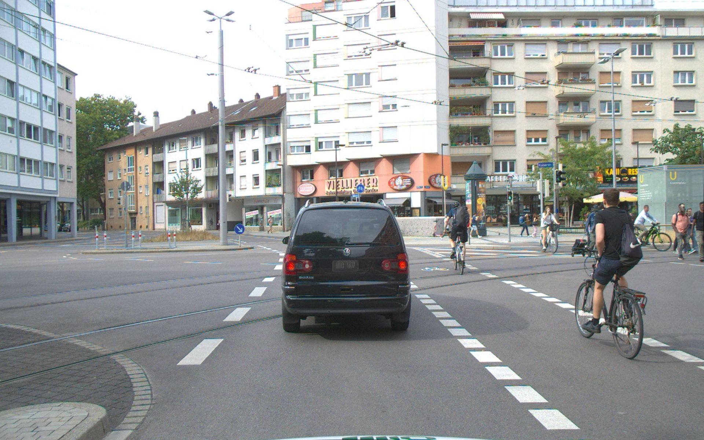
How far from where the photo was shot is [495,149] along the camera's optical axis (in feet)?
193

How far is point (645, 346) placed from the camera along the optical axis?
641cm

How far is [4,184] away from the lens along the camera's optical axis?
150 ft

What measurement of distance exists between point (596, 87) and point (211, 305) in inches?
2249

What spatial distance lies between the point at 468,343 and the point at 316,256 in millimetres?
2157

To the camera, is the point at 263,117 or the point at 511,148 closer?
the point at 511,148

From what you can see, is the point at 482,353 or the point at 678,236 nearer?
the point at 482,353

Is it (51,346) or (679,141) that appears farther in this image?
(679,141)

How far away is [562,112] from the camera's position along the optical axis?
5792 centimetres

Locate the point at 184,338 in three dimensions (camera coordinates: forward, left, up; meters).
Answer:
(7.74, 2.26, -1.53)

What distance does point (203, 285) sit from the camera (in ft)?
46.7

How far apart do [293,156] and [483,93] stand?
21.1 meters

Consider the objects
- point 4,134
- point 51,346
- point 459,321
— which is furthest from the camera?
point 4,134

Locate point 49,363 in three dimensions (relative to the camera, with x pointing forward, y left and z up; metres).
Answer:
(6.62, 3.45, -1.57)

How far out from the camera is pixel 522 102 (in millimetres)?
59011

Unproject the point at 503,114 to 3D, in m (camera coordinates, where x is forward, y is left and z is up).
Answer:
(59.10, -14.51, 9.65)

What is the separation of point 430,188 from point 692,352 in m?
48.9

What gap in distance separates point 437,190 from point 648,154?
22.2m

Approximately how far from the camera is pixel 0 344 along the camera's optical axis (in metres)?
7.61

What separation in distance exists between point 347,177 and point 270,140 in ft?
39.0

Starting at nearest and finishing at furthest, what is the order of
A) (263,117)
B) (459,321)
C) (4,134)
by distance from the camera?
1. (459,321)
2. (4,134)
3. (263,117)

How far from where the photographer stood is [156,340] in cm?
759

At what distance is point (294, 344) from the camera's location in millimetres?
7171
